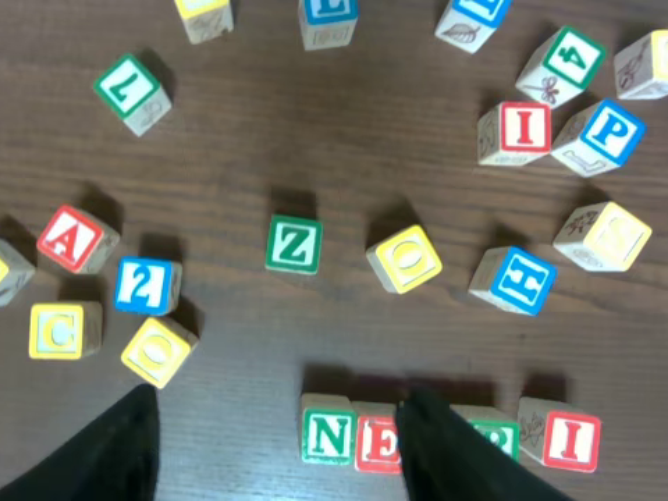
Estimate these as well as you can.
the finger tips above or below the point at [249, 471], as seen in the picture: above
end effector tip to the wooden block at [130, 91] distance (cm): 22.2
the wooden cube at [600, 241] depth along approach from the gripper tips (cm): 16.2
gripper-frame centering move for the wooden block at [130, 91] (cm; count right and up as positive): -8.3, 4.1
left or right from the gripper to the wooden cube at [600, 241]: right
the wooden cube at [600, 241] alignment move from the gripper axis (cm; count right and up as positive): 18.7, -3.5
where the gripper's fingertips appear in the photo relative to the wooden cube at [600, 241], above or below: below
